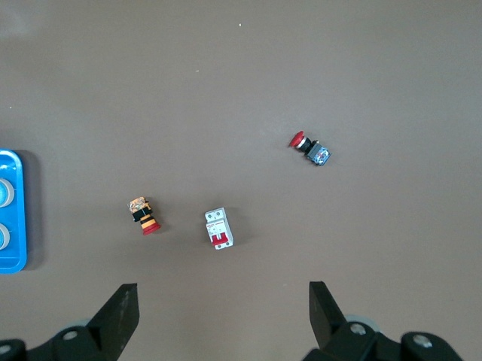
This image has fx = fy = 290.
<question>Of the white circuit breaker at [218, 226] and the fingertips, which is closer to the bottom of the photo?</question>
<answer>the fingertips</answer>
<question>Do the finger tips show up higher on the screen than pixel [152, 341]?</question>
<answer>yes</answer>
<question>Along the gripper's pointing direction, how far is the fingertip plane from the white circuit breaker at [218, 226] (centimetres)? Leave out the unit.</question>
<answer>39.4</answer>
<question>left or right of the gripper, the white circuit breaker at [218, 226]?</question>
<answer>left</answer>
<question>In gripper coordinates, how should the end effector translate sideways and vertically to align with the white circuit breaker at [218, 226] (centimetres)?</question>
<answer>left 3.2, then down 7.2</answer>
